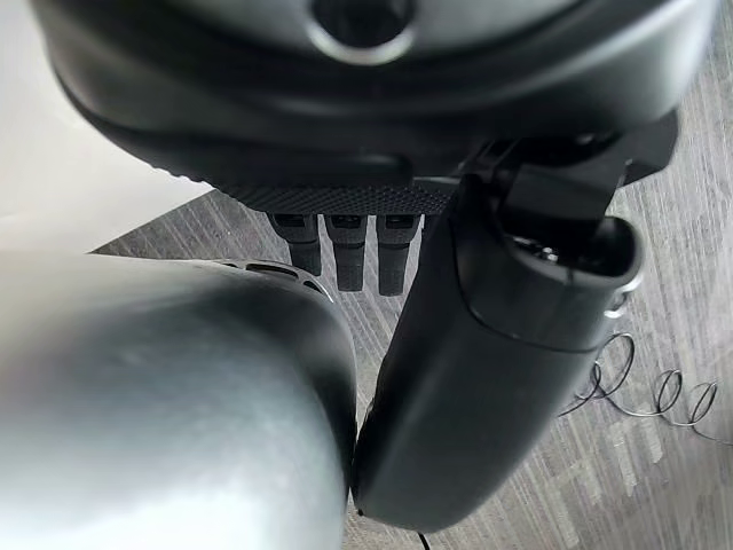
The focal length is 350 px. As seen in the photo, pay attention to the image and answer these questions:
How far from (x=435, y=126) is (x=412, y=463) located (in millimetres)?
69

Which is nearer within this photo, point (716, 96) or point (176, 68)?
point (176, 68)

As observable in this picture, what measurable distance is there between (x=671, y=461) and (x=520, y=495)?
53.4cm

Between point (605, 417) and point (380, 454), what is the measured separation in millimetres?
1049

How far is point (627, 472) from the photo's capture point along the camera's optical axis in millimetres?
970

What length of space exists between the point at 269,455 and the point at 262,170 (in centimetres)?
5.2

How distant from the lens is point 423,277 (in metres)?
0.065

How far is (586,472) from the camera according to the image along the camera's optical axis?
3.031ft

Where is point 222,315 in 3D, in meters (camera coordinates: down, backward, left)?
(0.006, -0.072, 0.033)

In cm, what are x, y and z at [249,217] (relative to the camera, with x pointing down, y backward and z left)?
(-12.4, -59.9, 23.0)

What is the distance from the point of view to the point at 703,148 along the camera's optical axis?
829mm

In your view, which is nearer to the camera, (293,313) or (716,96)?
(293,313)

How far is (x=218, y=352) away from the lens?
0.066 m

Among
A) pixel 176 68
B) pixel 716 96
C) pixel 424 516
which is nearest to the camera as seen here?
pixel 176 68

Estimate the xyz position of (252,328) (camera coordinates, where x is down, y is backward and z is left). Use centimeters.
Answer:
(0.8, -7.4, 2.8)

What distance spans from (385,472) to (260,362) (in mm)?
41

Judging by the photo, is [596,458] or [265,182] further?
[596,458]

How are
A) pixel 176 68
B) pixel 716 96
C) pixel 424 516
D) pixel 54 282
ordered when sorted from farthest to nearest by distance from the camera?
pixel 716 96, pixel 424 516, pixel 54 282, pixel 176 68

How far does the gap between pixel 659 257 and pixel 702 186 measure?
8.14 inches

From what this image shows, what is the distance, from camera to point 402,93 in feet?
0.150

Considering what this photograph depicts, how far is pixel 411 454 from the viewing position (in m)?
0.077

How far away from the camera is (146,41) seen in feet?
0.139

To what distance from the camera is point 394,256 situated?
0.151 m
